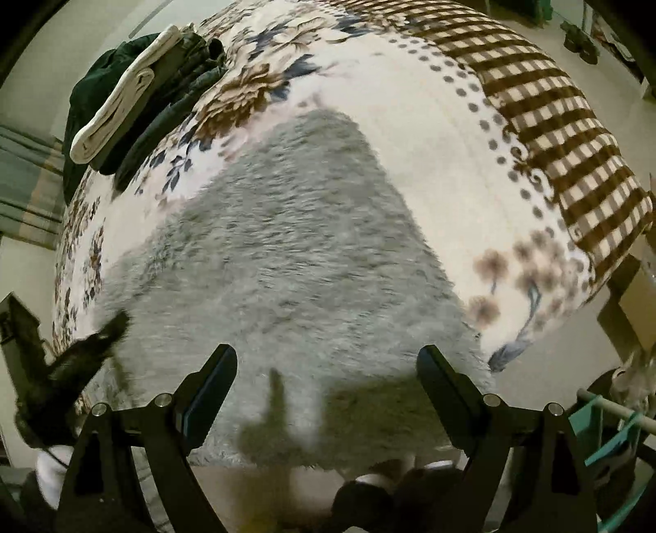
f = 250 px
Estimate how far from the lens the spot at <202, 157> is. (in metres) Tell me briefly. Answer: Roughly 0.297 m.
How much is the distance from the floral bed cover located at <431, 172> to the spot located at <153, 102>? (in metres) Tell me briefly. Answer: Estimated: 0.536 m.
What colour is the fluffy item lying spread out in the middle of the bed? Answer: The fluffy item is grey.
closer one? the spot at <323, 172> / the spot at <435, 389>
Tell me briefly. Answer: The spot at <435, 389>, I think.
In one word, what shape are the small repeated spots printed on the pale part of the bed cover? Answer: Round
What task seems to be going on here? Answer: Folding laundry on a bed
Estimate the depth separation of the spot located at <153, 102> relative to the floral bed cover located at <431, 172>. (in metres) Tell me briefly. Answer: Something like 0.131 m.
